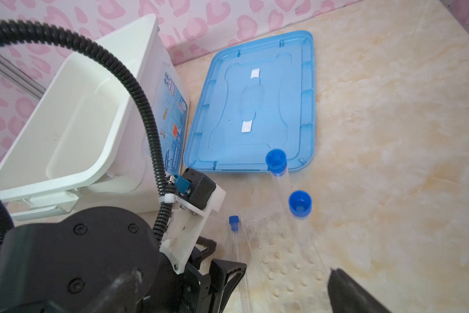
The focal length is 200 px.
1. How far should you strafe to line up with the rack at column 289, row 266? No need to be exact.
Right: 8 cm.
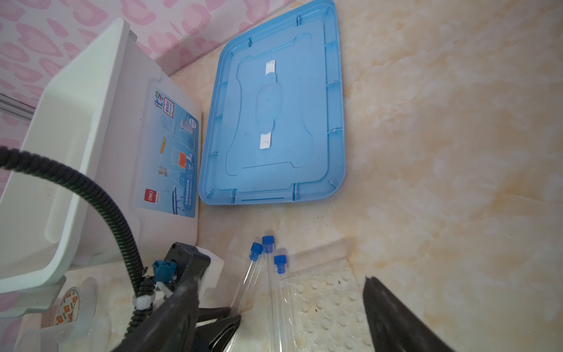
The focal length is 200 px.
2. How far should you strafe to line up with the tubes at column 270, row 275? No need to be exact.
Left: 1 cm.
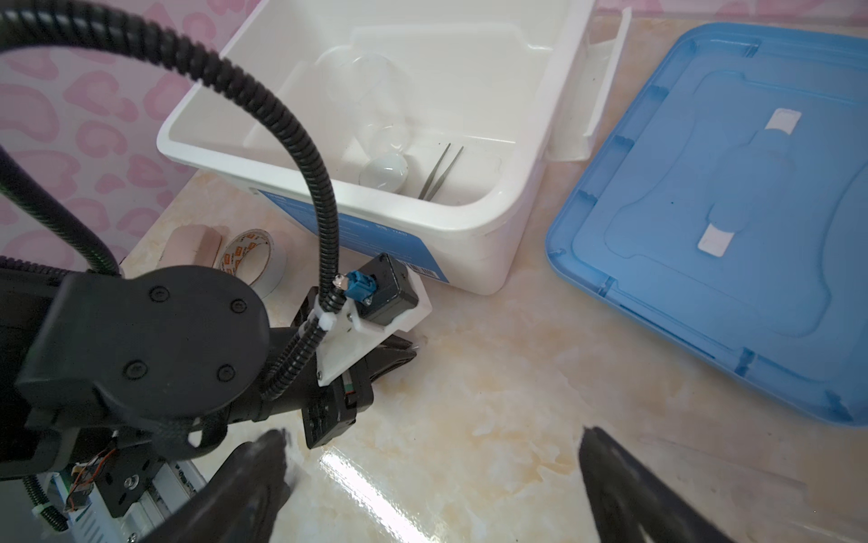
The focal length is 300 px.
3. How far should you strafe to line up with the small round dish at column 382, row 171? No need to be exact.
Left: 6 cm.
